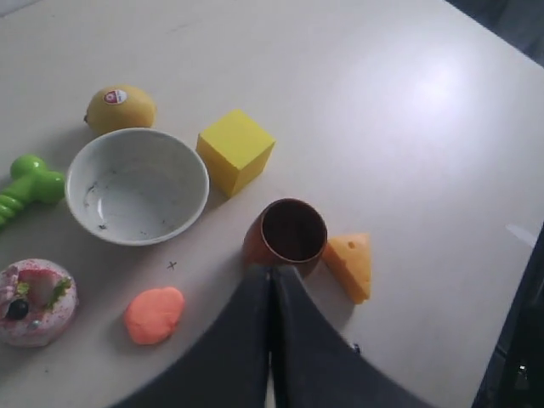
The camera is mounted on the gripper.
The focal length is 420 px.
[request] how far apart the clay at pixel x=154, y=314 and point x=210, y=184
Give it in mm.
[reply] 160 millimeters.
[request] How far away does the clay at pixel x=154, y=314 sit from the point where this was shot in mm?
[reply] 376 millimeters.
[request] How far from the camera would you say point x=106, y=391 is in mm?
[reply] 351 millimeters.
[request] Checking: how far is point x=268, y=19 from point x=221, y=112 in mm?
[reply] 214 millimeters.
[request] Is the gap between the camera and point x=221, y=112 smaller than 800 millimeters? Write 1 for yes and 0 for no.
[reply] 1
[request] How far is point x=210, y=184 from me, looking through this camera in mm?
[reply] 480 millimeters.
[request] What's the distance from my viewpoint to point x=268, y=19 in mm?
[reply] 660 millimeters.
